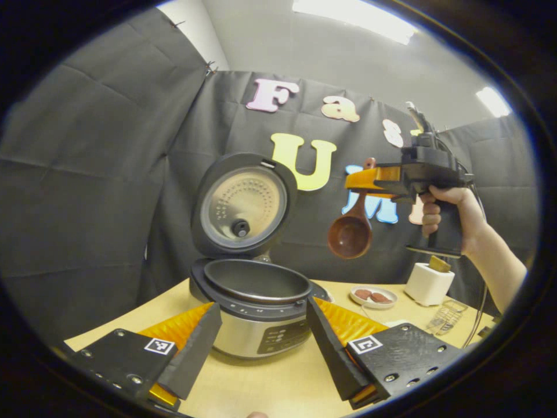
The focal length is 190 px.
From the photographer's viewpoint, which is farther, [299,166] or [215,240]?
[299,166]

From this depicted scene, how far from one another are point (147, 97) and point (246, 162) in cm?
73.5

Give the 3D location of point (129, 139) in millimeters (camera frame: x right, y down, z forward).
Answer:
(-590, -329, 514)

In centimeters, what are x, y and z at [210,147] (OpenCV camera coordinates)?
(-33.9, -35.9, 84.5)

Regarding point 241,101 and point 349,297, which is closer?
point 349,297

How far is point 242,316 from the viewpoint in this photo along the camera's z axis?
0.668ft

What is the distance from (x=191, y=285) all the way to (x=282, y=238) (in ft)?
2.11

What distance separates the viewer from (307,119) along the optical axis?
3.152ft

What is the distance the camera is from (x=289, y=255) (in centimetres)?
89.8

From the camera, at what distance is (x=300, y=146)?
3.083 feet

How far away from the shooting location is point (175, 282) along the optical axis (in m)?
0.73

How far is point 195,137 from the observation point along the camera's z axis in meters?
0.83

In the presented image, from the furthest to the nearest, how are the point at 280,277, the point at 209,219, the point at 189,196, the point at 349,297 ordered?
the point at 189,196, the point at 349,297, the point at 280,277, the point at 209,219

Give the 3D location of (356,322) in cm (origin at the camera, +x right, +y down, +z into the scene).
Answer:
(5.6, 8.6, 9.5)

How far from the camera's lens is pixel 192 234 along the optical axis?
0.35 metres

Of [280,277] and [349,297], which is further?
[349,297]

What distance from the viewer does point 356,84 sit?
105.1 cm

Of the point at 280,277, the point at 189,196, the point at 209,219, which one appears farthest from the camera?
the point at 189,196

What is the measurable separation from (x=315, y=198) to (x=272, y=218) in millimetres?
498

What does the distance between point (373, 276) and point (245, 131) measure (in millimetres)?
1198

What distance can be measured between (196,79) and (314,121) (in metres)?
0.83

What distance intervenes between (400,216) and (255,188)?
98.2 centimetres

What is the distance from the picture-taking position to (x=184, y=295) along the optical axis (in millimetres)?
406
